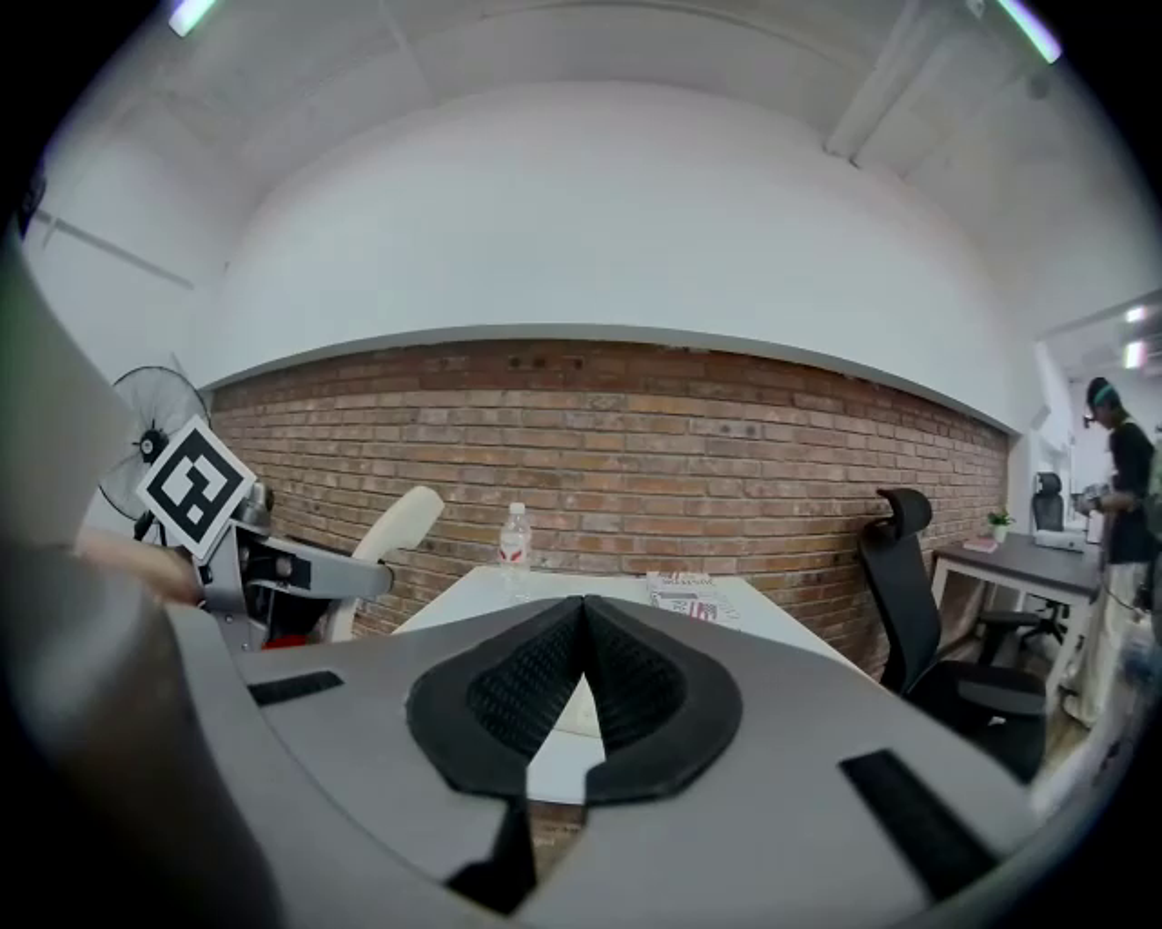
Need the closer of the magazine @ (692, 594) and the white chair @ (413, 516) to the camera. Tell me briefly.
The white chair, I think.

